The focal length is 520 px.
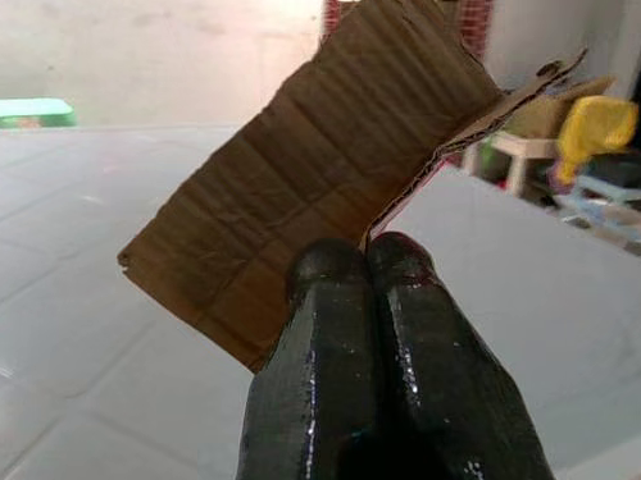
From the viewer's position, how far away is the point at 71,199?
548 millimetres

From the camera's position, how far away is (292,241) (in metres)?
0.14

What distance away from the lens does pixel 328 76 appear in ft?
0.45

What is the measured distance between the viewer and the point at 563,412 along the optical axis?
304 millimetres

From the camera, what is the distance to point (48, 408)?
27.4cm

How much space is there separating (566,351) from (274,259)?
29.0 centimetres

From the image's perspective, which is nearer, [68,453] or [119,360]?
[68,453]

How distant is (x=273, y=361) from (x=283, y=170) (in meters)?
0.08

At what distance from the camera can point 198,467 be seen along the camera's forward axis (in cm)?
24.9

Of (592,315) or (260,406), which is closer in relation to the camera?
(260,406)

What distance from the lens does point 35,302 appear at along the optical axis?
0.36 meters

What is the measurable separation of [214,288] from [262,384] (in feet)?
0.24

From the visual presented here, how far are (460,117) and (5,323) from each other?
328 millimetres

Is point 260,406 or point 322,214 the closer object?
point 260,406

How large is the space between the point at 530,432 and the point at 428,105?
9.5 centimetres

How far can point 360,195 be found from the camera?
14.2 centimetres

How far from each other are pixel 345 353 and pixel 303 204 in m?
0.08

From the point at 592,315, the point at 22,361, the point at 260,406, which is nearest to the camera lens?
the point at 260,406

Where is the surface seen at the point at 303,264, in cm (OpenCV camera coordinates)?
(-0.3, 0.4, 9.5)

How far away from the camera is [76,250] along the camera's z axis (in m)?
0.44

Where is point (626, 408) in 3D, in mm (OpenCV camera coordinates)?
(182, 101, 311)

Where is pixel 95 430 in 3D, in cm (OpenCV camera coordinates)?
(-11.3, 9.6, 26.4)

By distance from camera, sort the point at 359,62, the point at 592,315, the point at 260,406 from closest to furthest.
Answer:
the point at 260,406
the point at 359,62
the point at 592,315
